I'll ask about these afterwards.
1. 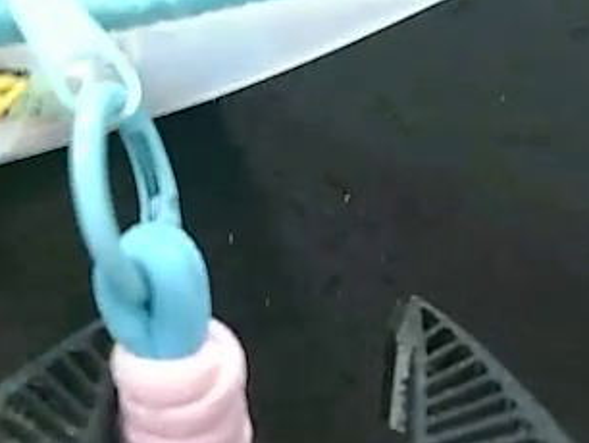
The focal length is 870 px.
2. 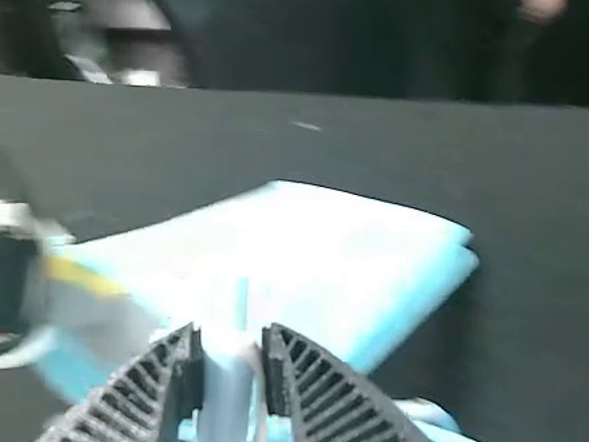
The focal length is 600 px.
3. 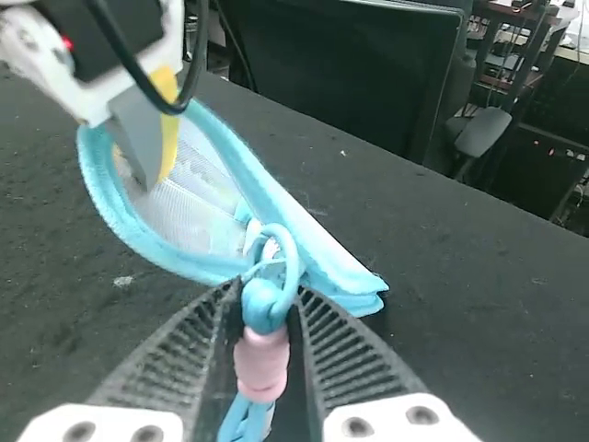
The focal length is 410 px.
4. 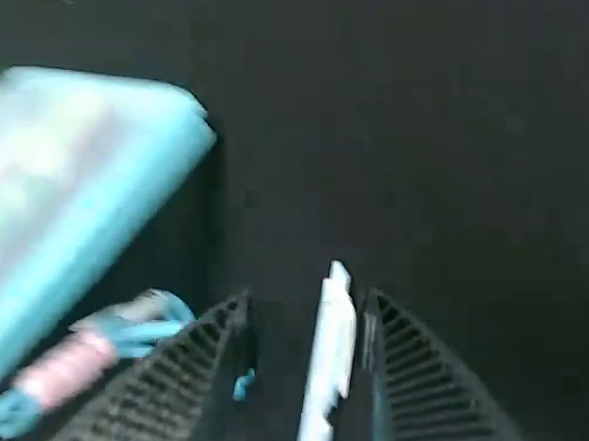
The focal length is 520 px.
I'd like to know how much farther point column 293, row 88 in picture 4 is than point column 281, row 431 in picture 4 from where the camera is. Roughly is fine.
approximately 90 mm
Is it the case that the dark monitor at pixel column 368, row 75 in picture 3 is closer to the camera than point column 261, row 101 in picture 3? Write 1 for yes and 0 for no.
0
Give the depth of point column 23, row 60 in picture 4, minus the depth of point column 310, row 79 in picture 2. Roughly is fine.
-347 mm
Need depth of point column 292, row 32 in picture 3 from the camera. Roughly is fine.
approximately 642 mm
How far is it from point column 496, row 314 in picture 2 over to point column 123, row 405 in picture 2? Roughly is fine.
approximately 234 mm
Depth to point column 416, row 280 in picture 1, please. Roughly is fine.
approximately 279 mm
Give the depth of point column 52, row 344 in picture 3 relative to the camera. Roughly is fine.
approximately 242 mm
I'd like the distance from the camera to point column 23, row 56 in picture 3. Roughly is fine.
approximately 104 mm
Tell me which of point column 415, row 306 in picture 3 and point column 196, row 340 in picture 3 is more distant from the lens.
point column 415, row 306 in picture 3
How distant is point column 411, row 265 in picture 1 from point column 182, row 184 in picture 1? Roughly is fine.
approximately 80 mm
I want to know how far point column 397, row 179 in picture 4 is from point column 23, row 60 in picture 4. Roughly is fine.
approximately 259 mm
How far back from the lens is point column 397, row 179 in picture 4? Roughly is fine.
approximately 284 mm
